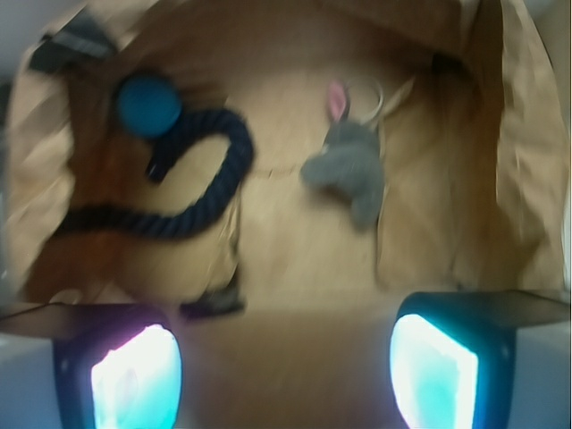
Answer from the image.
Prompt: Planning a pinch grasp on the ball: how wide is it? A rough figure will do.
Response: 42 mm.

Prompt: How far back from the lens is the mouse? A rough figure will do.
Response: 172 mm.

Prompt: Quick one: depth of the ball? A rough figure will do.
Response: 193 mm.

